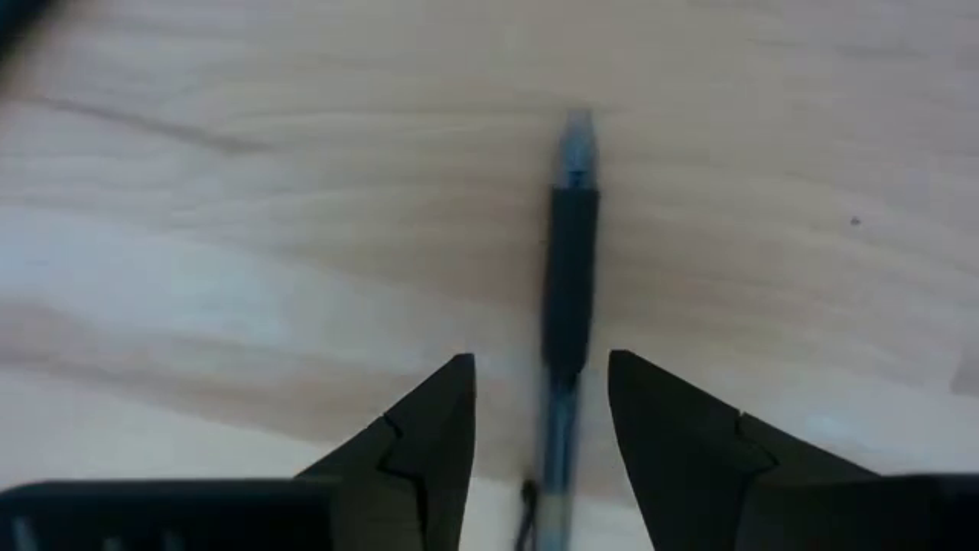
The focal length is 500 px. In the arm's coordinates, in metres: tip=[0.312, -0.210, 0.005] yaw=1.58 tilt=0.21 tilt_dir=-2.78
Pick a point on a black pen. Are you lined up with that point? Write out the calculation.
Black pen: pixel (568, 291)
Going straight down, the gripper lands at: (538, 354)
Error right in the image ~ 0.006 m
Error up in the image ~ 0.016 m
Image right, in the arm's axes = (cos(yaw), sin(yaw)) = (cos(1.58), sin(1.58)) = (-0.009, 1.000)
Image up, in the arm's axes = (-sin(yaw), cos(yaw)) = (-1.000, -0.009)
Move = error right * image right + error up * image up = 0.006 * (-0.009, 1.000) + 0.016 * (-1.000, -0.009) = (-0.016, 0.006) m
Target = tip + move = (0.312, -0.210) + (-0.016, 0.006) = (0.296, -0.204) m
Distance to move = sqrt((-0.016)**2 + 0.006**2) = 0.017 m
Lined up (within 0.02 m)? 0.017 < 0.02, so yes
